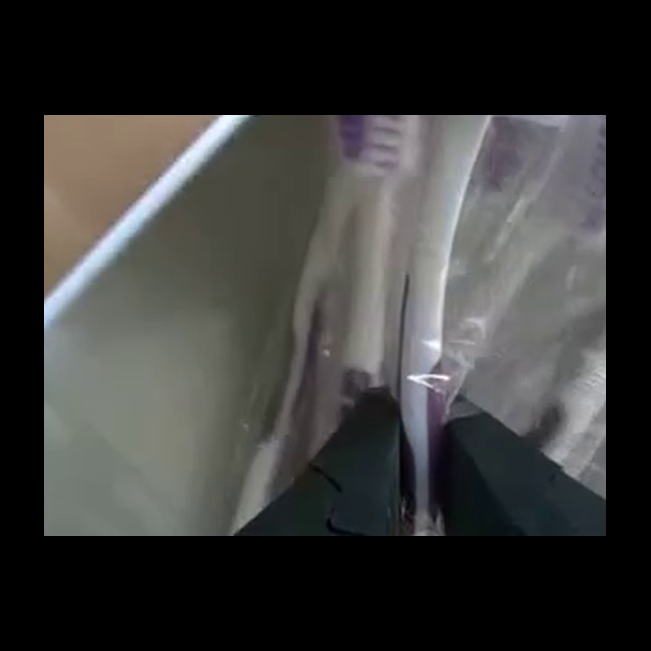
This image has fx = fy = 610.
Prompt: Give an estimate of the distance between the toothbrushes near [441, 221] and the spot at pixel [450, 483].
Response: about 0.044m

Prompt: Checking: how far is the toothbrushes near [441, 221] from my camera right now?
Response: about 0.104m

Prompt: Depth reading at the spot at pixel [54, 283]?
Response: about 0.127m

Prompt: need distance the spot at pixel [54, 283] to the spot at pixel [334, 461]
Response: about 0.079m

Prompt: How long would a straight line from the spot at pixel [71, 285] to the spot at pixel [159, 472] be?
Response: about 0.049m

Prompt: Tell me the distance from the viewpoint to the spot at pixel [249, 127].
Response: about 0.127m

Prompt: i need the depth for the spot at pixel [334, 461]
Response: about 0.077m

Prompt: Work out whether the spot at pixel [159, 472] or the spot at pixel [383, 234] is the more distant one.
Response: the spot at pixel [159, 472]

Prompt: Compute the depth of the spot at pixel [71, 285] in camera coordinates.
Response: about 0.128m

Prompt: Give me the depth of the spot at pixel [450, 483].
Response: about 0.087m

